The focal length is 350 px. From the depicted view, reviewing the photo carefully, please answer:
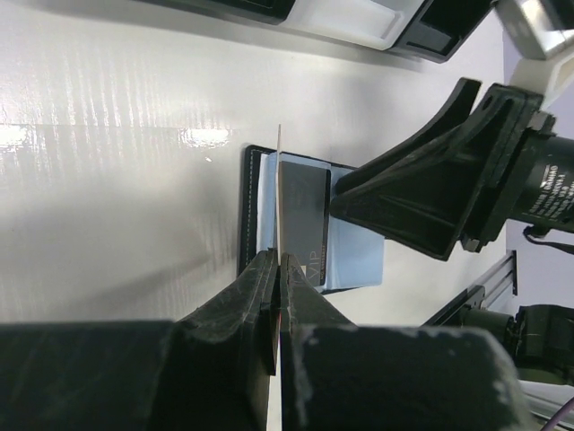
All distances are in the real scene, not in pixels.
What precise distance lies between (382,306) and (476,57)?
40.8 centimetres

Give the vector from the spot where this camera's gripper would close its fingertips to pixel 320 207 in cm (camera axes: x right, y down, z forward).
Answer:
(2.6, -2.4, 10.7)

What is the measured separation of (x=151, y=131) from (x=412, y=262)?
0.304m

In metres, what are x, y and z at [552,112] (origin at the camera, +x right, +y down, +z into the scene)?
(0.460, -0.186, 0.609)

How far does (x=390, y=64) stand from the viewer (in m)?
0.339

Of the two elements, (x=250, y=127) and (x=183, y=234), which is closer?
(x=183, y=234)

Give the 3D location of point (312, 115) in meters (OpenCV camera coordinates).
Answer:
(0.016, -0.077, 0.262)

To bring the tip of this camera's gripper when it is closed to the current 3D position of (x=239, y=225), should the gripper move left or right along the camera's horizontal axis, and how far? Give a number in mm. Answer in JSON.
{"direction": "left", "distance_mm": 27}

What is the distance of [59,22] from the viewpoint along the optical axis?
0.484ft

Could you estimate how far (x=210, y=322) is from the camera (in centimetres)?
7.4

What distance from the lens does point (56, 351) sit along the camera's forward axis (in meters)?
0.032

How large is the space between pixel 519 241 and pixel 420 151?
61.0cm

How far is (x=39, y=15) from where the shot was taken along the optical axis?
143 millimetres

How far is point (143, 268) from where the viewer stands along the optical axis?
176 mm

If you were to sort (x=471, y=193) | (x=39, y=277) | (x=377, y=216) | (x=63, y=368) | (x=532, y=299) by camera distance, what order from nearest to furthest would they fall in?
1. (x=63, y=368)
2. (x=39, y=277)
3. (x=471, y=193)
4. (x=377, y=216)
5. (x=532, y=299)

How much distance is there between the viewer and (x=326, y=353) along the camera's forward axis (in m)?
0.032

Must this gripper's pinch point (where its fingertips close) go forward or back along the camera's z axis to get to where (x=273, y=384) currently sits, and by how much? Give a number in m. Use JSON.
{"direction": "back", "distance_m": 0.094}

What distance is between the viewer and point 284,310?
0.084m

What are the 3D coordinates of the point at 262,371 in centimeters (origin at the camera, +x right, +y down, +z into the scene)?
(-0.6, 3.3, 7.6)

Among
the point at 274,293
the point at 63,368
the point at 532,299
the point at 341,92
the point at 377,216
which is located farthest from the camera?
the point at 532,299

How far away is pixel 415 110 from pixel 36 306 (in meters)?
0.370

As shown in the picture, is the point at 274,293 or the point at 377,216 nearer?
the point at 274,293

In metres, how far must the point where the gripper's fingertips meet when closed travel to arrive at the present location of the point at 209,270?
0.070

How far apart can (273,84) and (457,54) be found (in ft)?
1.141

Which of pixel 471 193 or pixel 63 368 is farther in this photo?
pixel 471 193

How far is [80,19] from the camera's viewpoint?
0.153 meters

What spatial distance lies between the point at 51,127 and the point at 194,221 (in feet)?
0.258
